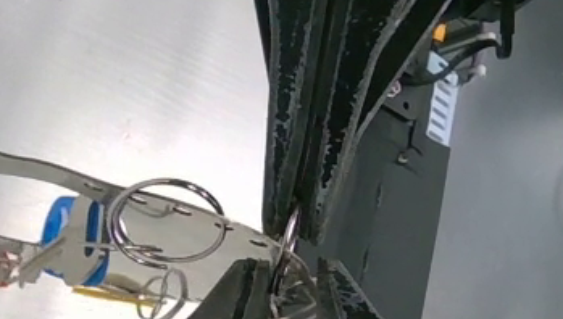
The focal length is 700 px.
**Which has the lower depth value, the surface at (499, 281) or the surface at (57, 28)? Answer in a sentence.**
From the camera's viewpoint, the closer of the surface at (499, 281) and the surface at (57, 28) is the surface at (57, 28).

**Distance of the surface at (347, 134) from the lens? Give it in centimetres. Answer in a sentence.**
Judging by eye, the surface at (347, 134) is 13.4 centimeters from the camera.

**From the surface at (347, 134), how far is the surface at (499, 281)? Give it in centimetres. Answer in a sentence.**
Between the surface at (347, 134) and the surface at (499, 281), the distance is 50.8 centimeters.

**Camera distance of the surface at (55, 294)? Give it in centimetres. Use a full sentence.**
The distance between the camera and the surface at (55, 294) comes out to 37.3 centimeters.

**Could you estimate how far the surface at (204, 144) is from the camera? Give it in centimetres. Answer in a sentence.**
The distance between the lens and the surface at (204, 144) is 43.9 centimeters.

